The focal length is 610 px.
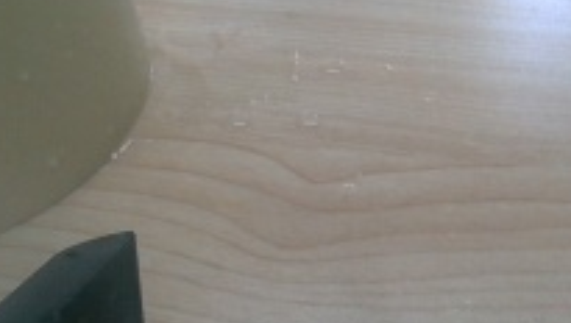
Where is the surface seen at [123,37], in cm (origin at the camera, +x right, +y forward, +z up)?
(-5.1, 20.3, 3.9)

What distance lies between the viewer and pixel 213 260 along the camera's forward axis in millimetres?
164

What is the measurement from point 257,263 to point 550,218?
0.258 ft

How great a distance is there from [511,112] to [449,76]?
2.6 cm

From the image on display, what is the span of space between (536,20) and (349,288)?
128 mm

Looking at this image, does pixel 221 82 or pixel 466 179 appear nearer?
pixel 466 179

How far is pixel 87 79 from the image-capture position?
0.614ft

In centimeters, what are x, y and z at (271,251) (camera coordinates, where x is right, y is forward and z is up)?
(-0.3, 16.3, -2.5)

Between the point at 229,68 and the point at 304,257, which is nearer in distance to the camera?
the point at 304,257

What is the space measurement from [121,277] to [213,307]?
0.07 metres

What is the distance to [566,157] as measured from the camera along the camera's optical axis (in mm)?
170

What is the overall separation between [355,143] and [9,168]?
0.10 metres

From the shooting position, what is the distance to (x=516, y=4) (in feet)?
0.74

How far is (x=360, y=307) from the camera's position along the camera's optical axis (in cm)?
14.6

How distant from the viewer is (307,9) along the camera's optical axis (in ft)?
0.79

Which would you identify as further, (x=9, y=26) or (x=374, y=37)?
(x=374, y=37)

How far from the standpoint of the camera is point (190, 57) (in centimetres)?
23.2

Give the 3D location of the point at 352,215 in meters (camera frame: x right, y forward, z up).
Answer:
(0.019, 0.167, -0.015)

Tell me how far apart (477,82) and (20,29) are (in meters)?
0.14

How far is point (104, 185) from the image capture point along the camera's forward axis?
0.628 feet

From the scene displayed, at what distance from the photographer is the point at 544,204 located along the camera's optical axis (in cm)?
15.9
